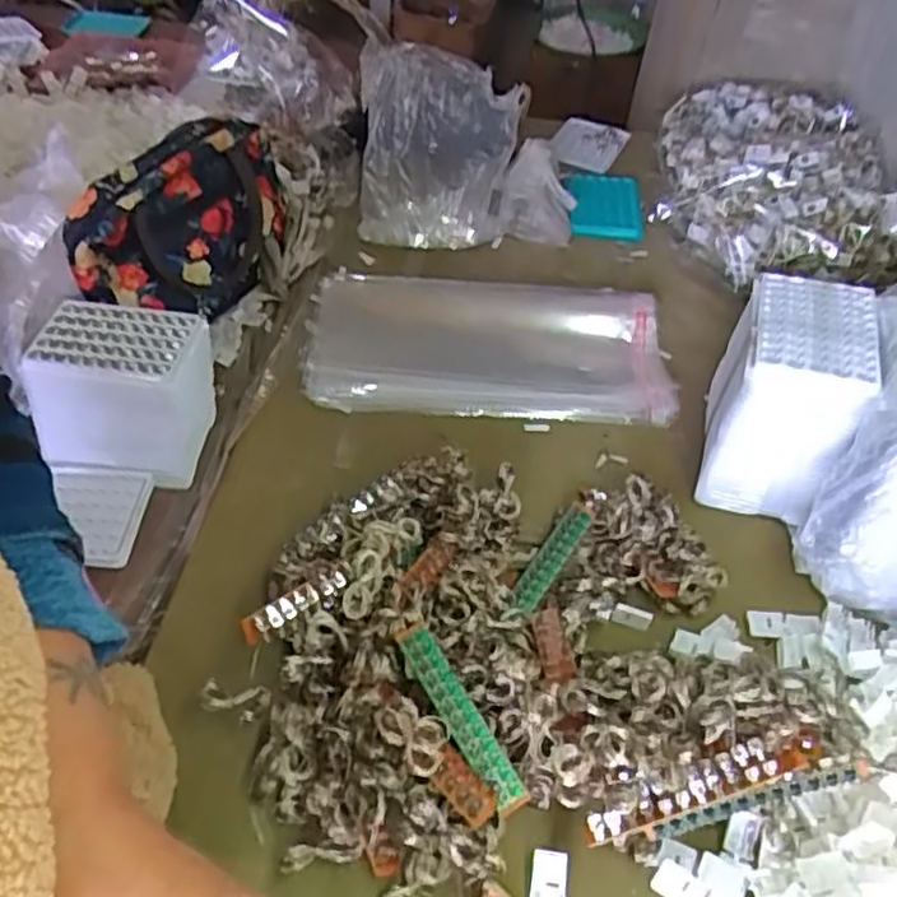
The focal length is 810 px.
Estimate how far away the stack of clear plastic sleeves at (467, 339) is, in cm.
77.7
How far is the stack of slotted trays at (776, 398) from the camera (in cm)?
64.8
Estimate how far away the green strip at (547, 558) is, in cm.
61.6
